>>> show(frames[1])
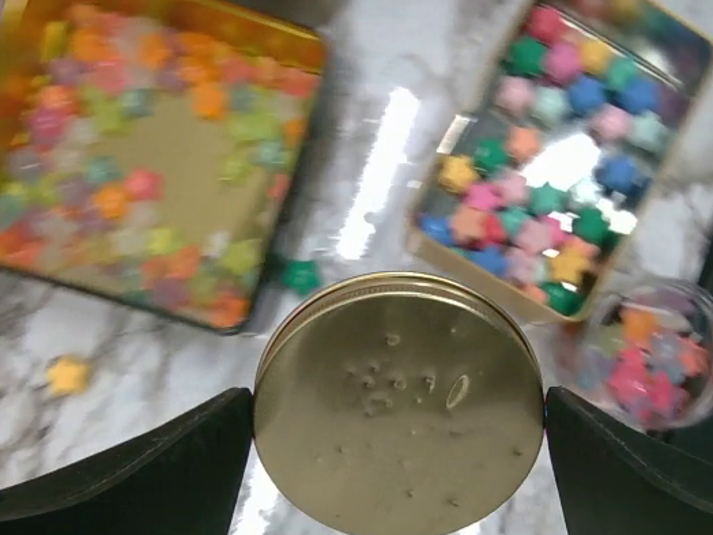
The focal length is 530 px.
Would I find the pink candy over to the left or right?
Right.
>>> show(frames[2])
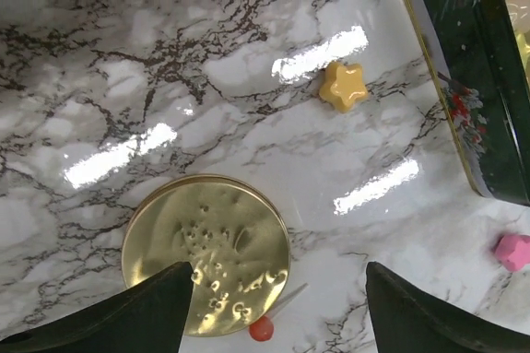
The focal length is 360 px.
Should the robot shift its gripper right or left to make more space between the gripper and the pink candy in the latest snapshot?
Left.
